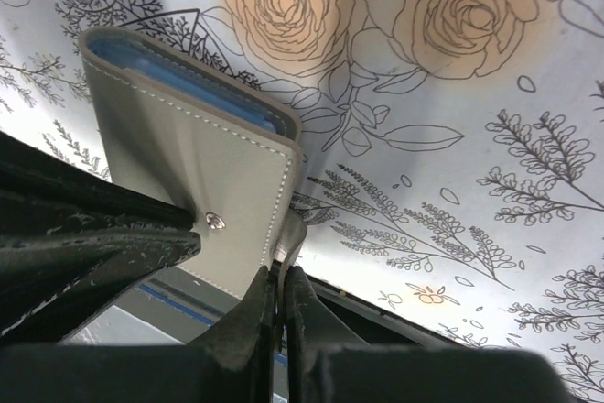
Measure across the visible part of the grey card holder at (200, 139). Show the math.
Actual size ≈ 8.2 cm
Edges: (96, 115), (303, 224)
Apparent size = √((303 - 96)² + (224 - 115)²) = 234 px
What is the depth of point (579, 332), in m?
0.127
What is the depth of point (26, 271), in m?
0.112
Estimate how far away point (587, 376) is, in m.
0.140
